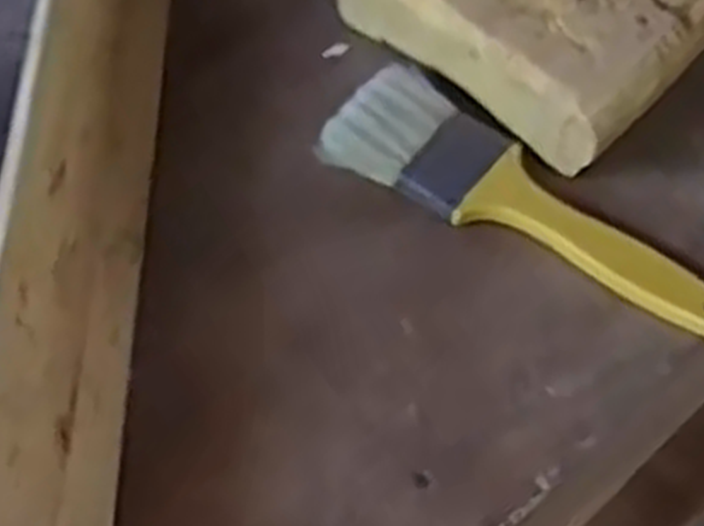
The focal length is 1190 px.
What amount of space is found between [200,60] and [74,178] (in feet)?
0.340

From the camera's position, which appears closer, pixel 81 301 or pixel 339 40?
pixel 81 301

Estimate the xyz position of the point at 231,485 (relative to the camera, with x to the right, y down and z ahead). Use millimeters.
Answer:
(-40, 74, 397)

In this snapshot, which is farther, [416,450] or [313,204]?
[313,204]

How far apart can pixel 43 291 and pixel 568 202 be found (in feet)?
0.646

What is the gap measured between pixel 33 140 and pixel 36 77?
0.091 feet

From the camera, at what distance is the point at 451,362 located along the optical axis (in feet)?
1.396

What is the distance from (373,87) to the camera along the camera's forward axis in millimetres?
480

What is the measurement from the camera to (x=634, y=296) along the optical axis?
437 mm

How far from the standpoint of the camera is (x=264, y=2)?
53.5 cm

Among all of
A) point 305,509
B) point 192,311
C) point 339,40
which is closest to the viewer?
point 305,509

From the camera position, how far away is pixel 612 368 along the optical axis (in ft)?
1.375

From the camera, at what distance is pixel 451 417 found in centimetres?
41.4

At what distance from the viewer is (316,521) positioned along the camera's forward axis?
38.9 cm

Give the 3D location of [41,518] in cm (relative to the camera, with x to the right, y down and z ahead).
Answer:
(-9.3, 7.7, 36.1)

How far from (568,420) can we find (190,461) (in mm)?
130

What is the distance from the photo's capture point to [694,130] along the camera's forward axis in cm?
48.7

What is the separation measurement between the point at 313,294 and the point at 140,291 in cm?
6.3

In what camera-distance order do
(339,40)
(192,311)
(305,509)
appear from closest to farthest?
(305,509) → (192,311) → (339,40)

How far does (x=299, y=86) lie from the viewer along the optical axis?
1.620 ft

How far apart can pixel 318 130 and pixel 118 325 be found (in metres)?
0.113

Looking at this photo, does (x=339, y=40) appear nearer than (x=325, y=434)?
No

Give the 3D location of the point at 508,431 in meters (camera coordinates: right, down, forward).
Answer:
(0.054, 0.058, 0.409)
